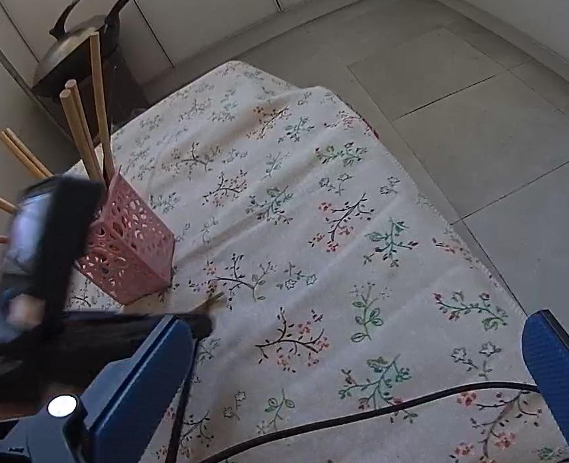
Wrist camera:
<question>Need the farther of the surface at (x=207, y=135) and the surface at (x=433, y=288) from the camera.</question>
<answer>the surface at (x=207, y=135)</answer>
<question>How far are the surface at (x=207, y=135) and the surface at (x=529, y=271) from each other, in m? No need to be exact.</question>
<answer>about 0.47 m</answer>
<question>depth from camera for the surface at (x=559, y=127)
Use m. No need to be exact.</question>
<answer>about 0.60 m</answer>
<question>Kindly provide the distance between the surface at (x=168, y=5) and the surface at (x=286, y=4). Use m. No need to be exact.</question>
<answer>about 0.38 m</answer>
